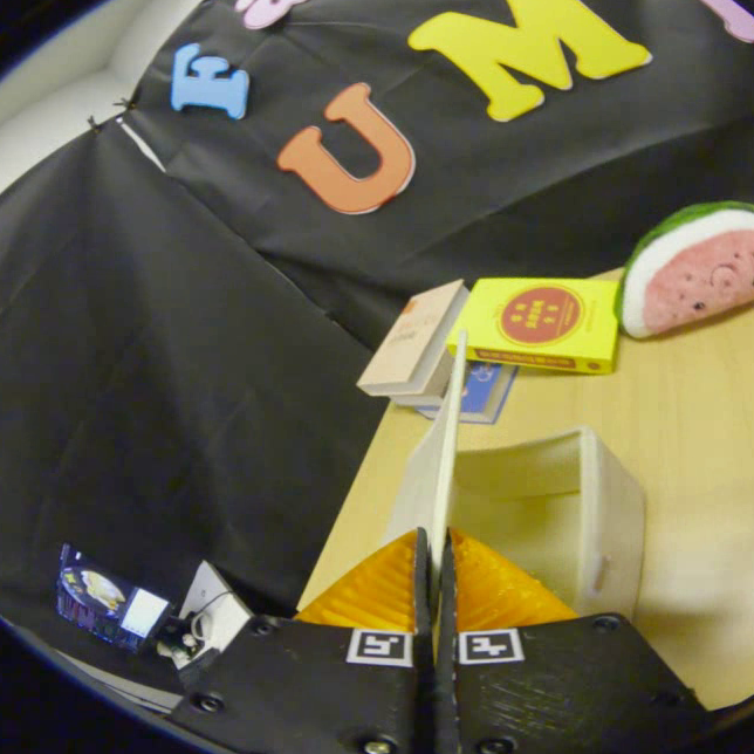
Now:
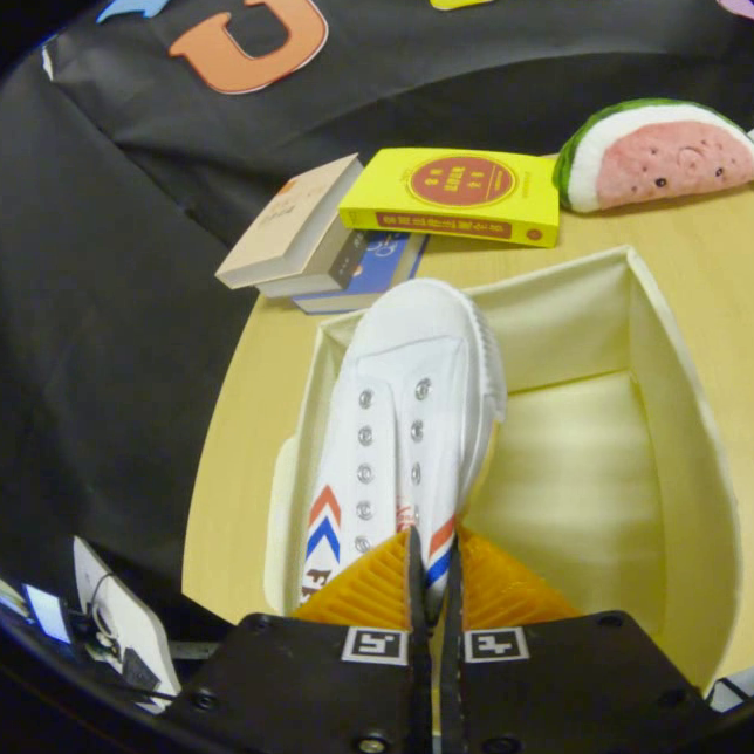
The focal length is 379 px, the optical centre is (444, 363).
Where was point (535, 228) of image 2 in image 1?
[593, 362]
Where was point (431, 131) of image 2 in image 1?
[523, 247]
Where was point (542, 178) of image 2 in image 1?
[605, 307]
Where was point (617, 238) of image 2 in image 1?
[663, 362]
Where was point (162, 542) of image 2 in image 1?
[284, 576]
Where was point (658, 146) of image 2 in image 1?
[692, 272]
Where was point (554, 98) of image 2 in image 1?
[623, 197]
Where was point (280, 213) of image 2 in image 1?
[405, 336]
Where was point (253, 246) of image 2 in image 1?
[385, 366]
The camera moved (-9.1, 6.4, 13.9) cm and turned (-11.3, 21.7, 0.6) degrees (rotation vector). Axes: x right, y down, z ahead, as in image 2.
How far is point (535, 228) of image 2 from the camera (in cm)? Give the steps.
Same point in image 1: (593, 362)
Lens distortion: too large to triangulate
Estimated depth ≈ 38.2 cm
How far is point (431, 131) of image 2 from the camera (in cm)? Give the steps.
Same point in image 1: (523, 247)
Lens distortion: too large to triangulate
Estimated depth ≈ 56.2 cm
